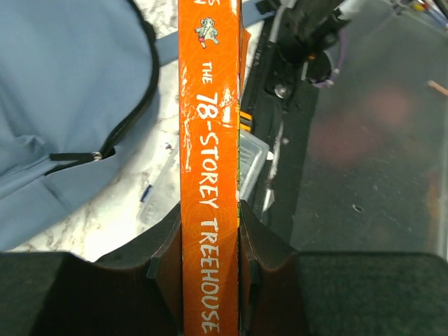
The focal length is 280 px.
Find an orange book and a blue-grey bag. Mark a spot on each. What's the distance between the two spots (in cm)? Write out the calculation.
Orange book: pixel (213, 38), depth: about 10.1 cm
Blue-grey bag: pixel (80, 63), depth: about 32.5 cm
Offset in the image plane: about 18.8 cm
Depth offset = 32.5 - 10.1 = 22.4 cm
Total distance = sqrt(offset in the image plane^2 + depth offset^2) = sqrt(18.8^2 + 22.4^2) = 29.2 cm
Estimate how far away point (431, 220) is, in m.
0.590
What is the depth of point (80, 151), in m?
0.316
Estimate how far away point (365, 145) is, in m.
0.569
